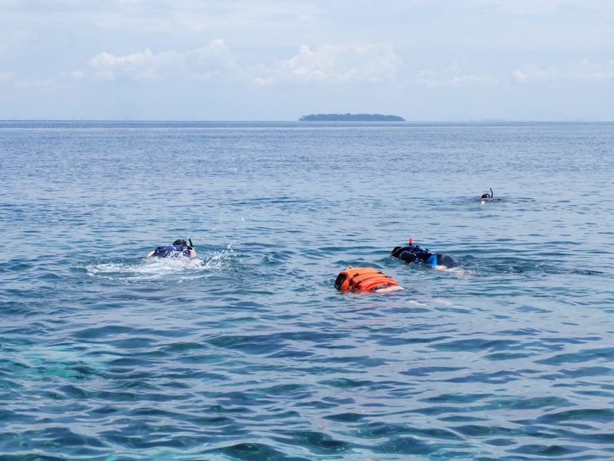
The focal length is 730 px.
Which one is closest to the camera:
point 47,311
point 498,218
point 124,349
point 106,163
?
point 124,349

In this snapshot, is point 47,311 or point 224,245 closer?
point 47,311

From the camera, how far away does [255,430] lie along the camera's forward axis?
1146 centimetres

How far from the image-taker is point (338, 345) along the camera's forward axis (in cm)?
1569

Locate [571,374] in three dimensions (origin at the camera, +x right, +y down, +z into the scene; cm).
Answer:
(503, 275, 1395)

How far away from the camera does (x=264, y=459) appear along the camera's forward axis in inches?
419

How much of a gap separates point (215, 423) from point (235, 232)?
20623mm

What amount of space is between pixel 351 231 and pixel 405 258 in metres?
8.12

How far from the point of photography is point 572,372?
14056 mm

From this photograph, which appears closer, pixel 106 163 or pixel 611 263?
pixel 611 263

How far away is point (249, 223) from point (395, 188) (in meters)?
18.4

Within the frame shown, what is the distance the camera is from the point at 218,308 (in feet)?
61.7

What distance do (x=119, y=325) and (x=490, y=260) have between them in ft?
43.9

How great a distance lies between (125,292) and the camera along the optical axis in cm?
2043

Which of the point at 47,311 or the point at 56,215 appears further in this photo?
the point at 56,215

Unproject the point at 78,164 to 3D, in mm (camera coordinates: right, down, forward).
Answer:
(-23691, -6871, 75434)

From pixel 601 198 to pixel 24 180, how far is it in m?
41.4

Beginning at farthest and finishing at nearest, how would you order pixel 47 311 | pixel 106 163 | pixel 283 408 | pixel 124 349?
pixel 106 163 > pixel 47 311 > pixel 124 349 > pixel 283 408

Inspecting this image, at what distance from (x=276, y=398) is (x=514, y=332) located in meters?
6.52

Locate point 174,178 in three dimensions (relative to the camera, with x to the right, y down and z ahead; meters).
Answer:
(-10.85, -4.24, 59.67)

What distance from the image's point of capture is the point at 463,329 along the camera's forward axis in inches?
666

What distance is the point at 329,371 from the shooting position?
14.1m

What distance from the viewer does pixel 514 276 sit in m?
22.4
